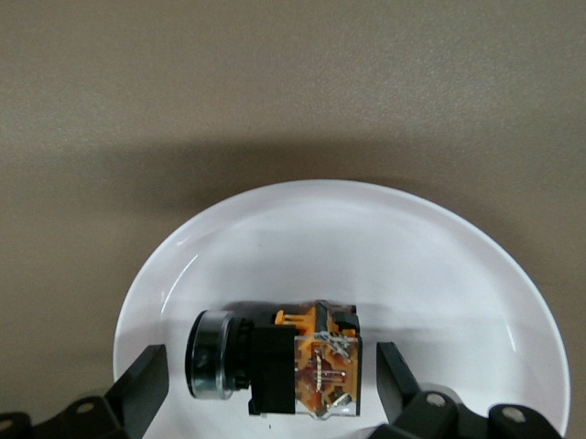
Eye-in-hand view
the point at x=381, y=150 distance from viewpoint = 13.8 centimeters
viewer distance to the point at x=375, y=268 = 14.5 centimeters
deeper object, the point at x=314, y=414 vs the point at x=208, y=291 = the point at x=208, y=291
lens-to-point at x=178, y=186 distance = 15.2 centimeters
